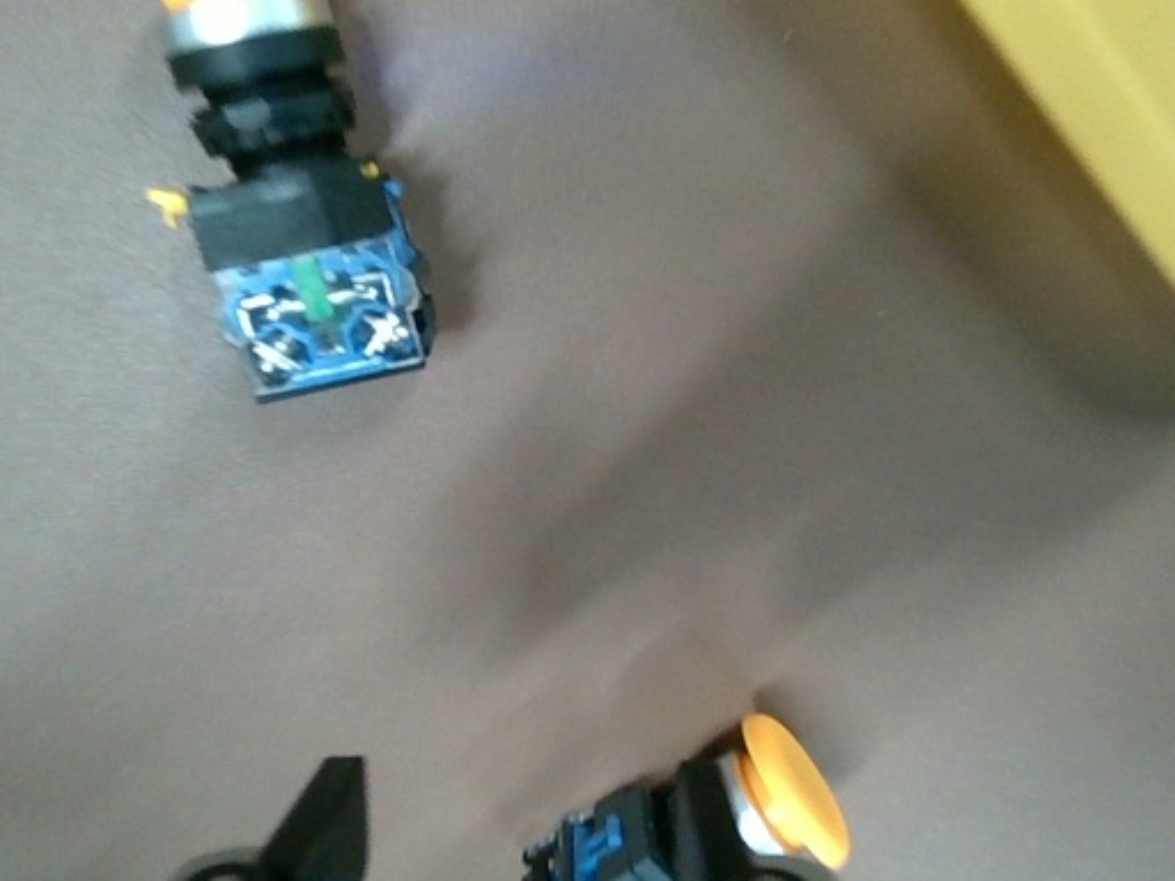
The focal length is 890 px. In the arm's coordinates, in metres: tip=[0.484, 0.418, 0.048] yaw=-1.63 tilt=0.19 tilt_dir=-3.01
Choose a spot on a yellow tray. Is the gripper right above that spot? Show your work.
Yellow tray: pixel (1160, 44)
Where the gripper would land: (530, 662)
Error right in the image ≈ 0.132 m
Error up in the image ≈ 0.136 m
Image right, in the arm's axes = (cos(yaw), sin(yaw)) = (cos(-1.63), sin(-1.63)) = (-0.059, -0.998)
Image up, in the arm's axes = (-sin(yaw), cos(yaw)) = (0.998, -0.059)
Move = error right × image right + error up × image up = 0.132 × (-0.059, -0.998) + 0.136 × (0.998, -0.059) = (0.128, -0.140) m
Goal = tip + move = (0.484, 0.418) + (0.128, -0.140) = (0.612, 0.278) m
Distance to move = √(0.128² + (-0.140)²) = 0.190 m
Lined up (within 0.02 m)? 0.190 ≥ 0.02, so no
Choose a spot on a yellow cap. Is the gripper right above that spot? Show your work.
Yellow cap: pixel (781, 778)
Where the gripper would land: (530, 662)
Error right in the image ≈ 0.057 m
Error up in the image ≈ -0.022 m
Image right, in the arm's axes = (cos(yaw), sin(yaw)) = (cos(-1.63), sin(-1.63)) = (-0.059, -0.998)
Image up, in the arm's axes = (-sin(yaw), cos(yaw)) = (0.998, -0.059)
Move = error right × image right + error up × image up = 0.057 × (-0.059, -0.998) + (-0.022) × (0.998, -0.059) = (-0.025, -0.056) m
Goal = tip + move = (0.484, 0.418) + (-0.025, -0.056) = (0.459, 0.362) m
Distance to move = √((-0.025)² + (-0.056)²) = 0.061 m
Lined up (within 0.02 m)? 0.061 ≥ 0.02, so no
